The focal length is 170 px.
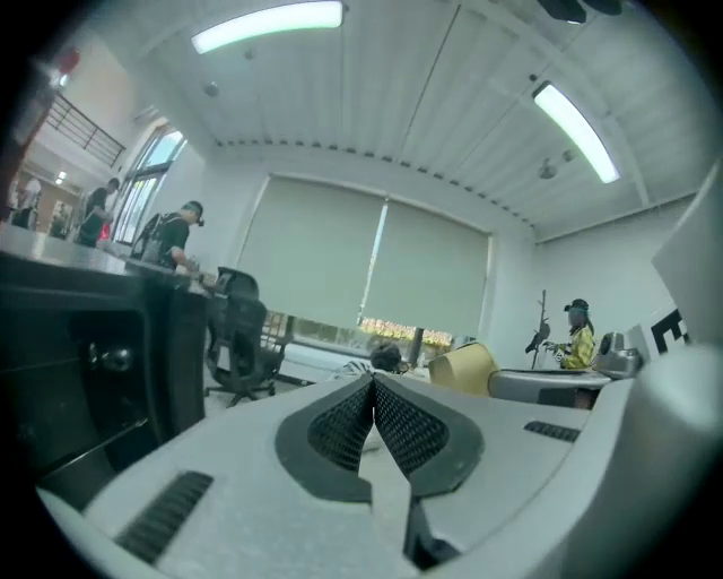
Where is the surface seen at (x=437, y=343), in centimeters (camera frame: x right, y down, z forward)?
(98.2, 75.1, 216.8)

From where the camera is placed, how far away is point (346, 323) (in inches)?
80.33

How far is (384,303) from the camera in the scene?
2.094 meters

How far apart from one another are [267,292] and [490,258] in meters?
3.177

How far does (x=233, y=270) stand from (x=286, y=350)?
47.79 inches

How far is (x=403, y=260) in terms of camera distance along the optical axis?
7.028 feet

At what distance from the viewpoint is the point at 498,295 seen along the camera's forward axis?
2.064 meters

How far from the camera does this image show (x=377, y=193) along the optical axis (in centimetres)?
213.2

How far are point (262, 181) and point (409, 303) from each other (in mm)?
2618

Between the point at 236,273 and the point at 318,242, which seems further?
the point at 318,242

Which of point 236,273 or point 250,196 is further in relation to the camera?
point 250,196

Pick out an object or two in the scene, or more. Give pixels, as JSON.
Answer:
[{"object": "fridge", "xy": [68, 363]}]

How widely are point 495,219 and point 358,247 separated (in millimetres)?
2093

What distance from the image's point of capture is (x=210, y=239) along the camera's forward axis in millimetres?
1732

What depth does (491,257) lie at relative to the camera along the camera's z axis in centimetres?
220.4

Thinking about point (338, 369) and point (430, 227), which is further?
point (430, 227)

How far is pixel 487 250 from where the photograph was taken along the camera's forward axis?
2282 mm

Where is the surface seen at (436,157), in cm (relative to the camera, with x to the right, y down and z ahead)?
(84.1, -155.1, 165.0)
